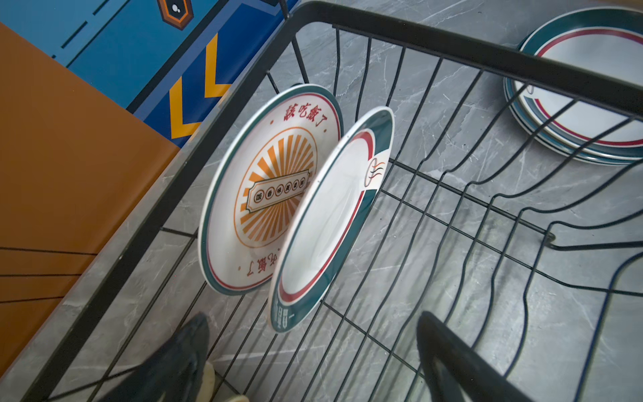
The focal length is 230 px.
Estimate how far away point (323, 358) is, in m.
0.243
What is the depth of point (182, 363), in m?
0.074
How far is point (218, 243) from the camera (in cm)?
15.2
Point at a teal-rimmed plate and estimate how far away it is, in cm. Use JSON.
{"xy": [358, 186], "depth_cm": 23.1}
